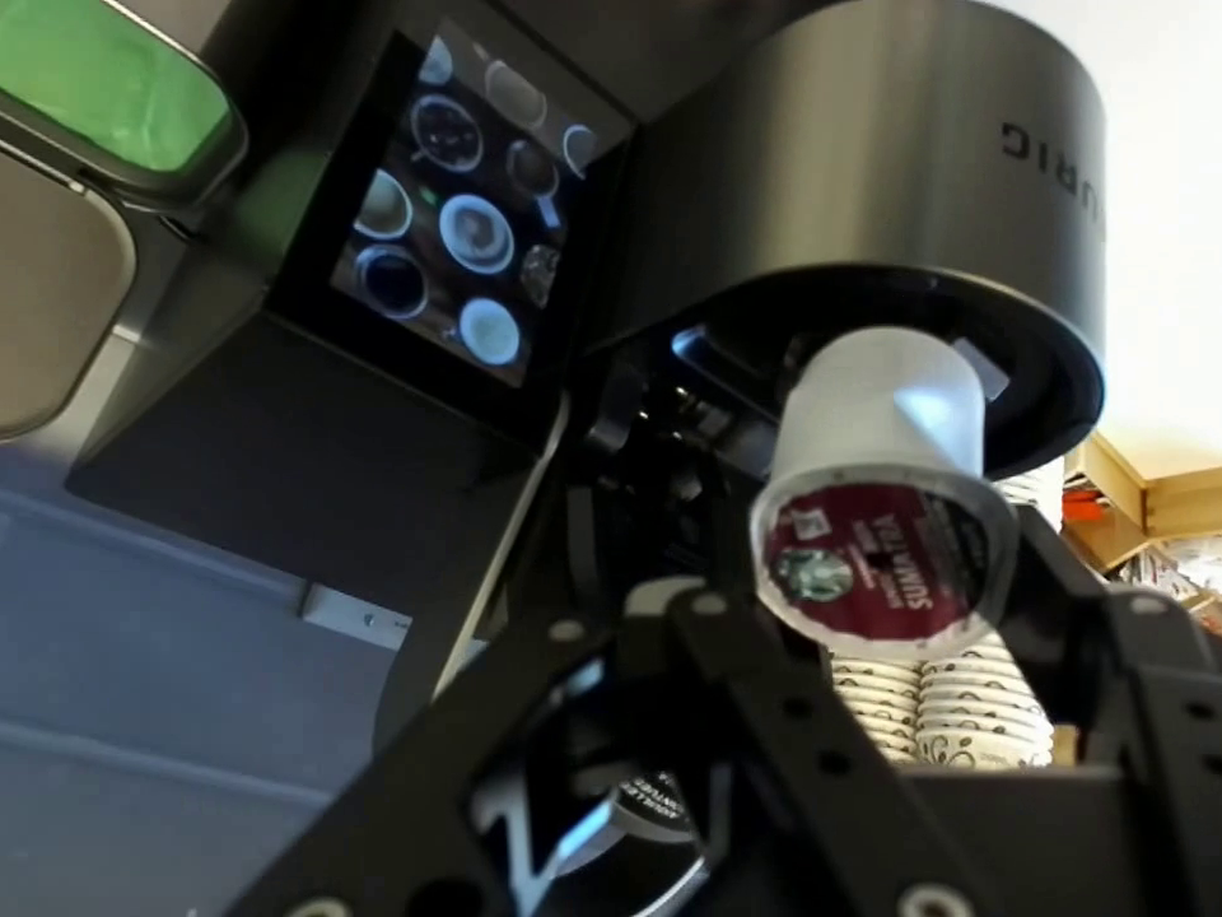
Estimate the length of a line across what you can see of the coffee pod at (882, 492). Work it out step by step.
Physical size ≈ 6.3 cm
Opposite edges: (882, 326), (882, 660)
Size in the image = 660 − 326 = 334 px
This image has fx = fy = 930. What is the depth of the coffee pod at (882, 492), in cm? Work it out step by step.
Distance = focal length × physical size ÷ size in the image = 930 × 6.3 ÷ 334 = 17.5 cm
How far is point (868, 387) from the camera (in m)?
0.17
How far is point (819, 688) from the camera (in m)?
0.10
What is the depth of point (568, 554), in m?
0.25
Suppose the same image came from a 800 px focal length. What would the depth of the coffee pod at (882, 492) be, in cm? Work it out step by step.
Distance = focal length × physical size ÷ size in the image = 800 × 6.3 ÷ 334 = 15.1 cm
